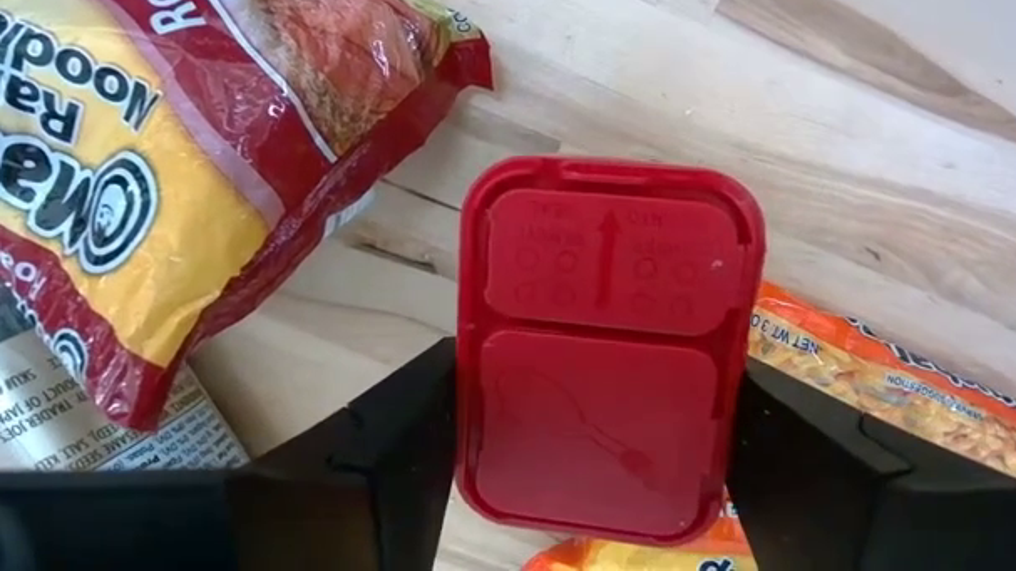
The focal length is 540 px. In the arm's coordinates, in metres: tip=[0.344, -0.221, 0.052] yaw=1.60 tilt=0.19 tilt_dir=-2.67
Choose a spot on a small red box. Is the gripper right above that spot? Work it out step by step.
Small red box: at (605, 362)
Spot straight below the gripper: (588, 363)
Error right in the picture ≈ 0.002 m
Error up in the picture ≈ 0.009 m
Picture right, in the arm's axes = (cos(yaw), sin(yaw)) = (cos(1.60), sin(1.60)) = (-0.029, 1.000)
Picture up, in the arm's axes = (-sin(yaw), cos(yaw)) = (-1.000, -0.029)
Move = error right * picture right + error up * picture up = 0.002 * (-0.029, 1.000) + 0.009 * (-1.000, -0.029) = (-0.009, 0.002) m
Target = tip + move = (0.344, -0.221) + (-0.009, 0.002) = (0.335, -0.219) m
Distance to move = sqrt((-0.009)^2 + 0.002^2) = 0.009 m
Lined up (within 0.02 m)? 0.009 < 0.02, so yes
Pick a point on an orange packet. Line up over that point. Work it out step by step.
Orange packet: at (906, 385)
Spot straight below the gripper: (588, 363)
Error right in the picture ≈ 0.089 m
Error up in the picture ≈ -0.021 m
Picture right, in the arm's axes = (cos(yaw), sin(yaw)) = (cos(1.60), sin(1.60)) = (-0.029, 1.000)
Picture up, in the arm's axes = (-sin(yaw), cos(yaw)) = (-1.000, -0.029)
Move = error right * picture right + error up * picture up = 0.089 * (-0.029, 1.000) + (-0.021) * (-1.000, -0.029) = (0.018, 0.090) m
Target = tip + move = (0.344, -0.221) + (0.018, 0.090) = (0.362, -0.131) m
Distance to move = sqrt(0.018^2 + 0.090^2) = 0.092 m
Lined up before moving (within 0.02 m)? 0.092 >= 0.02, so no
